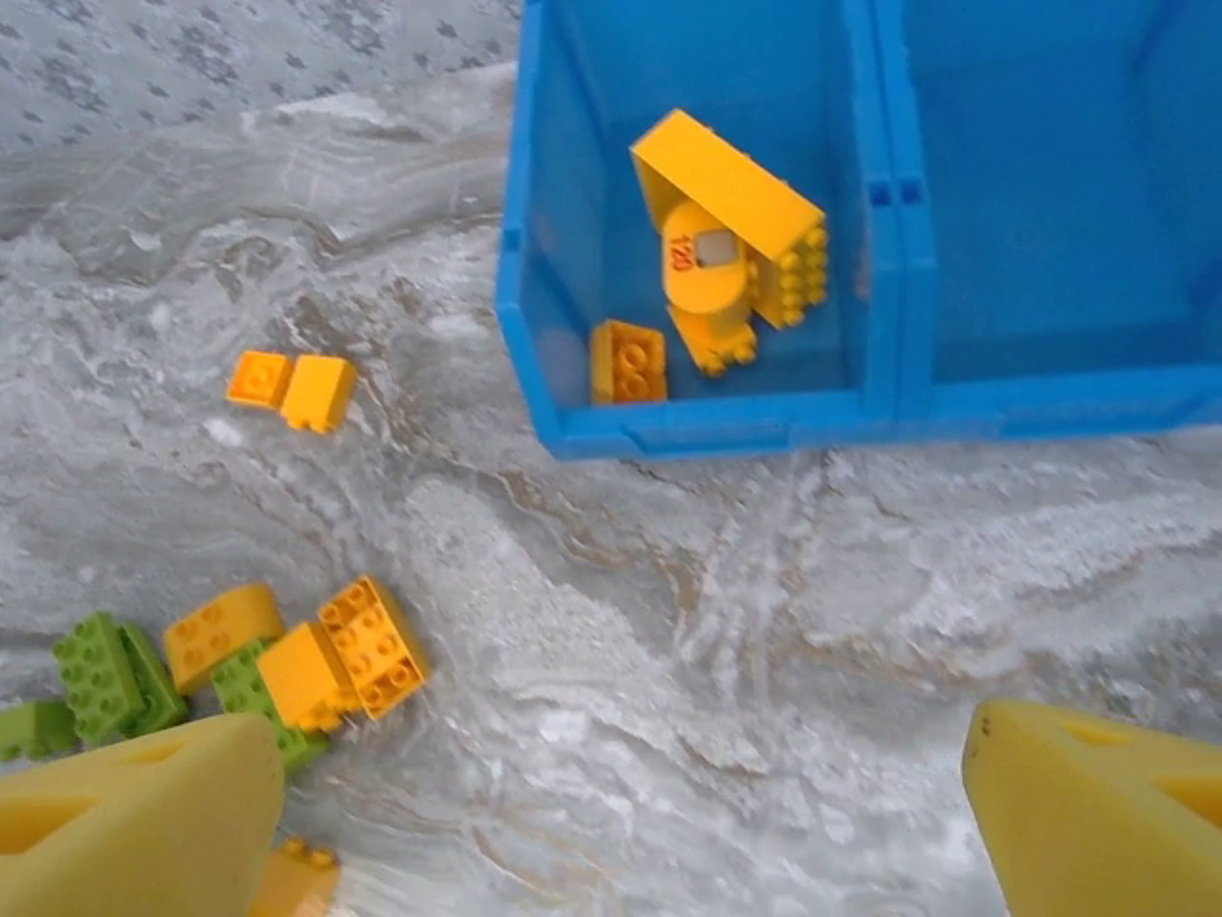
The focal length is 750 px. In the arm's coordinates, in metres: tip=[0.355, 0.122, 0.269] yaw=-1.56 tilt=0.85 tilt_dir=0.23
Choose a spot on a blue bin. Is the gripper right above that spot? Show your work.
Blue bin: pixel (688, 430)
Where the gripper would land: (762, 750)
Error right in the picture ≈ -0.017 m
Error up in the picture ≈ 0.130 m
Picture right, in the arm's axes = (cos(yaw), sin(yaw)) = (cos(-1.56), sin(-1.56)) = (0.011, -1.000)
Picture up, in the arm's axes = (-sin(yaw), cos(yaw)) = (1.000, 0.011)
Move = error right * picture right + error up * picture up = -0.017 * (0.011, -1.000) + 0.130 * (1.000, 0.011) = (0.130, 0.018) m
Target = tip + move = (0.355, 0.122) + (0.130, 0.018) = (0.485, 0.140) m
Length of the move = sqrt(0.130^2 + 0.018^2) = 0.131 m
Lined up (within 0.02 m)? 0.131 >= 0.02, so no
